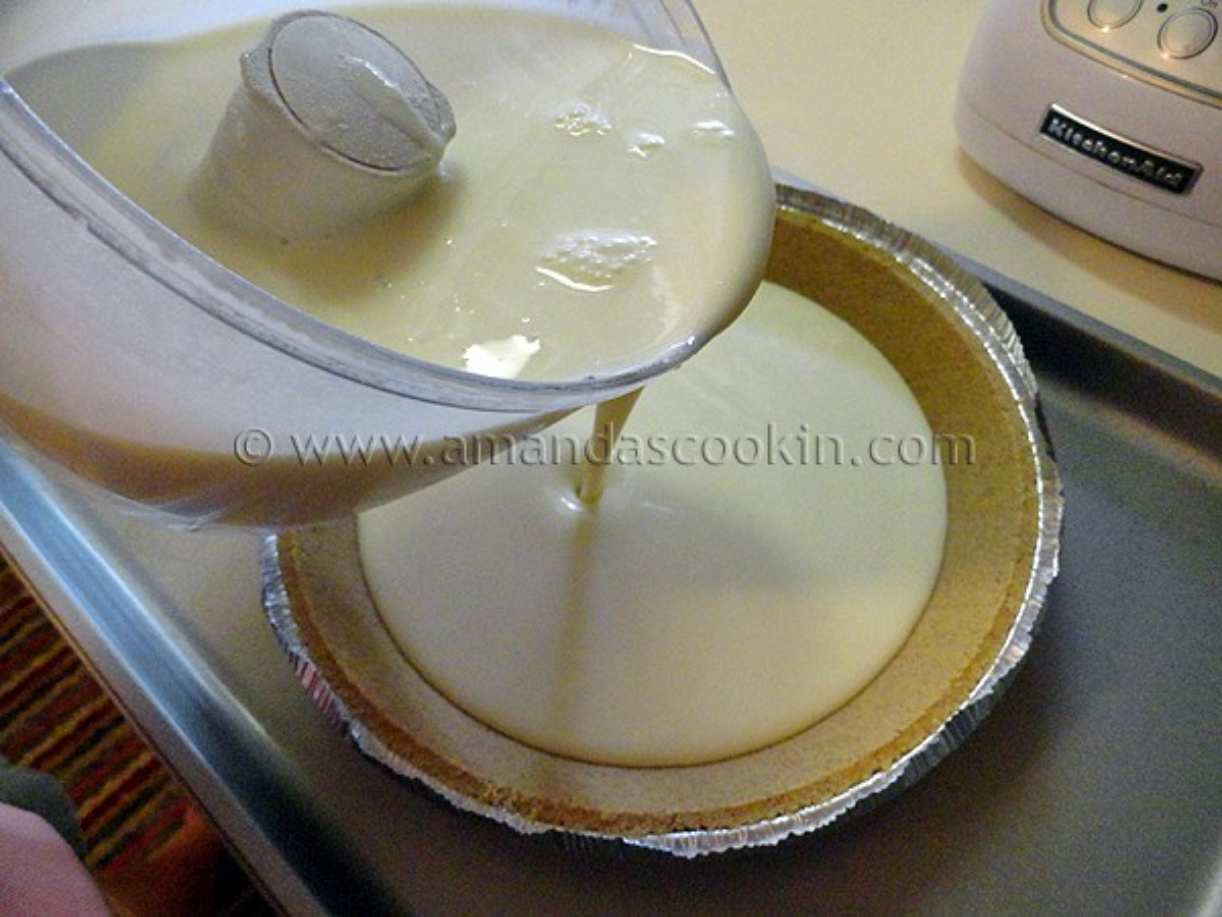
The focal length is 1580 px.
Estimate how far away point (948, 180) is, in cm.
58.7
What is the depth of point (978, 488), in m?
0.506
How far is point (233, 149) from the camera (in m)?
0.379
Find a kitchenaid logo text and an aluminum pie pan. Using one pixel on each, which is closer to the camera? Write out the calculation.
Kitchenaid logo text: pixel (1119, 153), depth ~ 52.8 cm
Aluminum pie pan: pixel (850, 736), depth ~ 45.9 cm
Compare the depths: 45.9 < 52.8
Closer: aluminum pie pan
